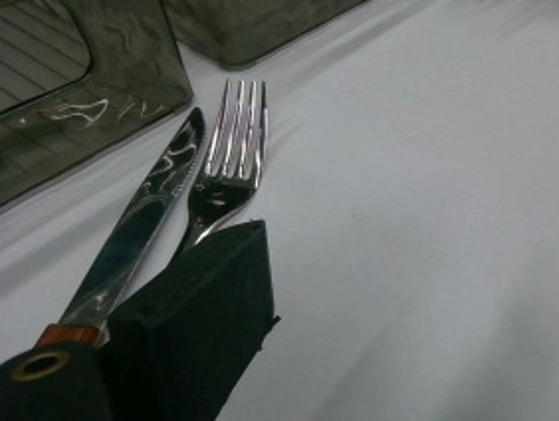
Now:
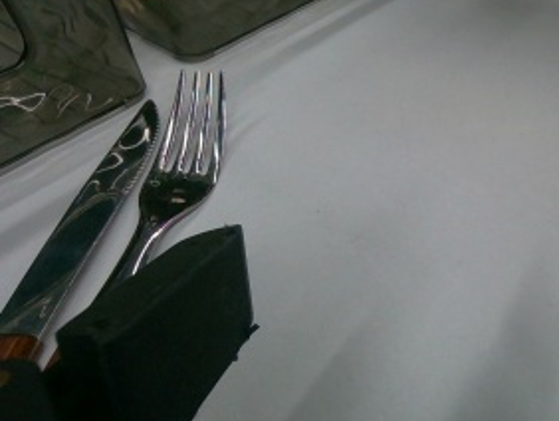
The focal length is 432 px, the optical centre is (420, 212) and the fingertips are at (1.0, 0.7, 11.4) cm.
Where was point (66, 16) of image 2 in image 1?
[125, 31]
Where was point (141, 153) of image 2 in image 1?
[188, 158]
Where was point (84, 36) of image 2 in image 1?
[140, 49]
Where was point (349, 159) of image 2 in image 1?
[383, 165]
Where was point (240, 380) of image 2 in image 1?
[281, 376]
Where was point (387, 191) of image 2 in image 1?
[419, 196]
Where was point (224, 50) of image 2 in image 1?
[266, 58]
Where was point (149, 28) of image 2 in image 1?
[196, 39]
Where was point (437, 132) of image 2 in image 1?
[467, 136]
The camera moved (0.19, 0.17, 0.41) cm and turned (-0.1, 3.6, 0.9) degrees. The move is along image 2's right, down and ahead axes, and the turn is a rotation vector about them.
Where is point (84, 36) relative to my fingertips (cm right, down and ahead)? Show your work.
In image 1: (140, 49)
Lens distortion: small, but the parallax is too slight for a reliable depth
Depth by eye ~ 15.2 cm
Right of the camera ~ -12.0 cm
Down from the camera ~ -6.3 cm
Offset = (right, down, depth) - fingertips = (-12.0, -6.3, 15.2) - (1.0, 0.7, 11.4) = (-13.0, -7.0, 3.8) cm
Is that point where the fingertips would close? no
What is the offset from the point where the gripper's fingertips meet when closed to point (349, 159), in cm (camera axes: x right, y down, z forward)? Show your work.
In image 1: (383, 165)
Lens distortion: small
Without the rotation = (383, 165) rotated by (0.1, -3.6, -0.9) degrees = (355, 165)
Parallax in x = 355 - 349 = 6 px, too small to triangulate
Depth by eye ~ 18.0 cm
Right of the camera = (x - centre x) * depth / focal length = (349 - 420) * 18.0 / 432 = -3.0 cm
Down from the camera = (y - centre y) * depth / focal length = (159 - 212) * 18.0 / 432 = -2.2 cm
Offset = (right, down, depth) - fingertips = (-3.0, -2.2, 18.0) - (1.0, 0.7, 11.4) = (-4.0, -2.9, 6.6) cm
Is that point where the fingertips would close? no
